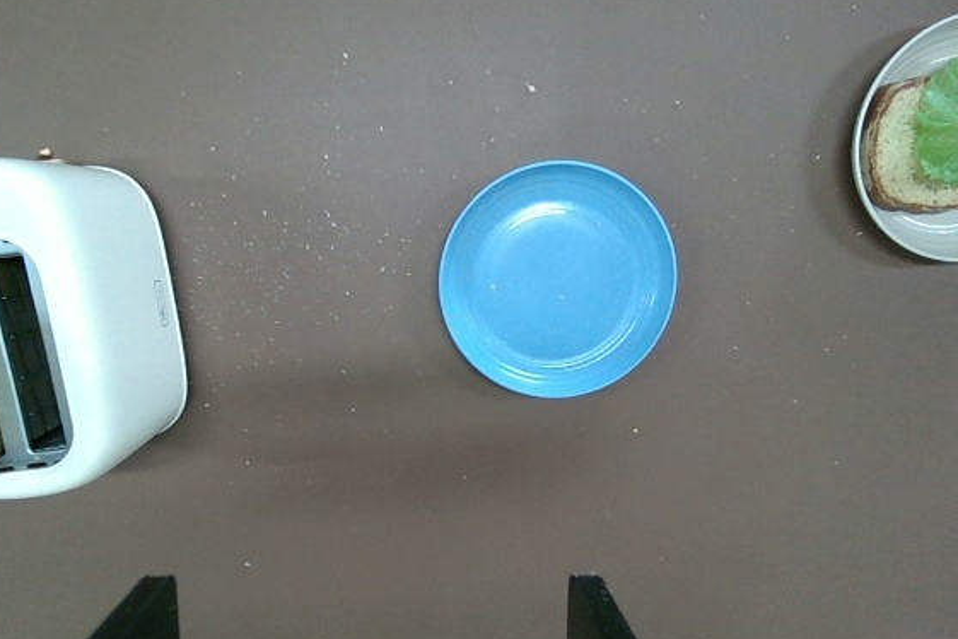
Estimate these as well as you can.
Judged from the camera's view, is the sentence 'the toaster is not on the gripper's left' false or true?
Options: false | true
=> false
If a printed copy of the photo were rotated by 180 degrees once, where would the toaster be, right or left?
Options: left | right
=> right
